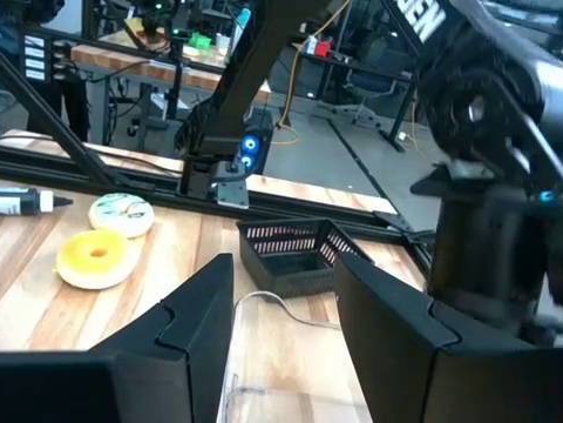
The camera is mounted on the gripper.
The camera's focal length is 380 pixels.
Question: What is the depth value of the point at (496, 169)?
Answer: 193 mm

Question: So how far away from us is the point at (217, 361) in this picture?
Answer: 82 mm

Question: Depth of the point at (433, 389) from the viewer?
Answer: 60 mm

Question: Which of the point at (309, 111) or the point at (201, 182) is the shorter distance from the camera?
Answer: The point at (201, 182)

